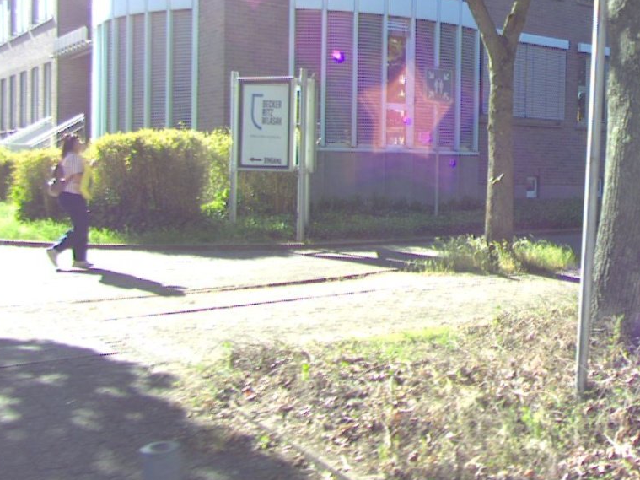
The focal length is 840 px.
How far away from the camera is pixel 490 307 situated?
7.65 meters

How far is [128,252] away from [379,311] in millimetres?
5366

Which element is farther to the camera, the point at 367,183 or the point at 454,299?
the point at 367,183

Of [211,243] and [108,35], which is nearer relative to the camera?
[211,243]

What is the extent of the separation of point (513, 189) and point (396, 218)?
416 cm

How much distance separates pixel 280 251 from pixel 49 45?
21.6 metres

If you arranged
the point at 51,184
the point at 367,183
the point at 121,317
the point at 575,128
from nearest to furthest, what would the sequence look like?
the point at 121,317, the point at 51,184, the point at 367,183, the point at 575,128

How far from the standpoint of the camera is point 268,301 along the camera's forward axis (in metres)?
8.05

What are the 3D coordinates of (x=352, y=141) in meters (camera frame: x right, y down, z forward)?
(0.75, -2.16, 19.10)

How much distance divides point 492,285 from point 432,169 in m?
11.0

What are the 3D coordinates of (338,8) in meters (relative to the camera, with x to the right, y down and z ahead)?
(0.43, -5.00, 18.78)

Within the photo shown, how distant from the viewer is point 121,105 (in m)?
21.1

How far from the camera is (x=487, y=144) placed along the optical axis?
21.7 m

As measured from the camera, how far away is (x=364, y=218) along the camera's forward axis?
14.7 metres

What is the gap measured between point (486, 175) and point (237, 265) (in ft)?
41.8

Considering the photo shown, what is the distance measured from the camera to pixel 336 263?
34.6 ft

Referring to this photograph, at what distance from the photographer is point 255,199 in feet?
48.0

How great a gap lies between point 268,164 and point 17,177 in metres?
5.01

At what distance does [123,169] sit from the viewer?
44.8 ft

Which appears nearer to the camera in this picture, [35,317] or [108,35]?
[35,317]

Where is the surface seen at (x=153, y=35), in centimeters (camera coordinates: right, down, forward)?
(-372, -454, 2000)

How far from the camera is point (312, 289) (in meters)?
8.76

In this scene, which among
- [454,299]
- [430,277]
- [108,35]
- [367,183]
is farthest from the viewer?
[108,35]
